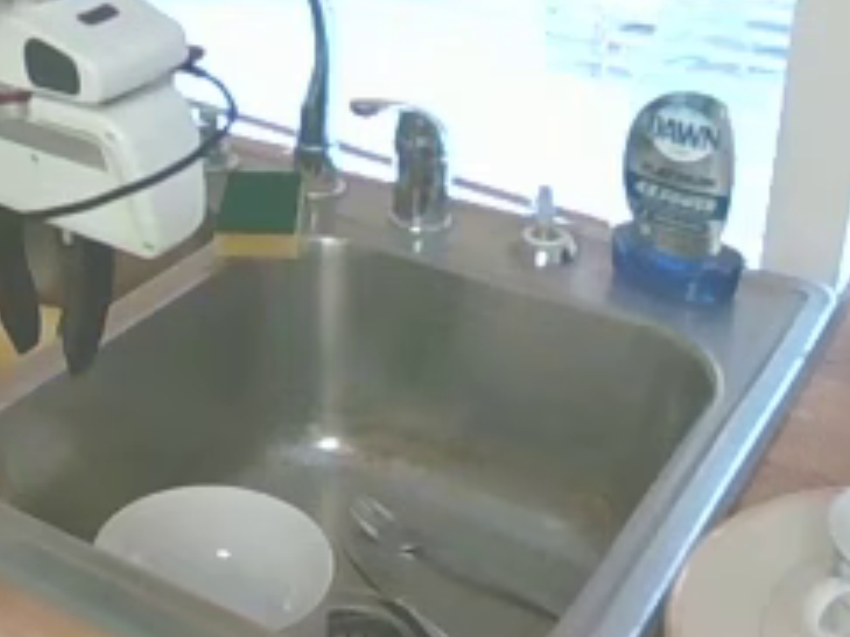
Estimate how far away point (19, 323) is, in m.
0.753
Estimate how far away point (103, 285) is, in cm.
70.4
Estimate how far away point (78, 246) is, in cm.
67.9
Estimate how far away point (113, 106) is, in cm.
61.5
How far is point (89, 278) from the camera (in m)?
0.691
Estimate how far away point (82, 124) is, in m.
0.617
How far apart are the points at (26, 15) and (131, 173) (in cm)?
8.5
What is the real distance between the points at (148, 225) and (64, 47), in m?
0.088
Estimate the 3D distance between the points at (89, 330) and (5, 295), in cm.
5.8
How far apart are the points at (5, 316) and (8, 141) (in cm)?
11.8
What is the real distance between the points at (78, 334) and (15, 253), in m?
0.062
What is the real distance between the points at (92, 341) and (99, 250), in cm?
5.8
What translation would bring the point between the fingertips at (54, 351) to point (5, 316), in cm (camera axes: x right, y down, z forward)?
-2.6, -1.9, -0.3
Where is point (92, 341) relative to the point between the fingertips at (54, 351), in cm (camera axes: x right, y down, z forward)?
2.4, -0.8, -2.9
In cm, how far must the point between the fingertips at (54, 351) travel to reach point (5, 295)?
4.1
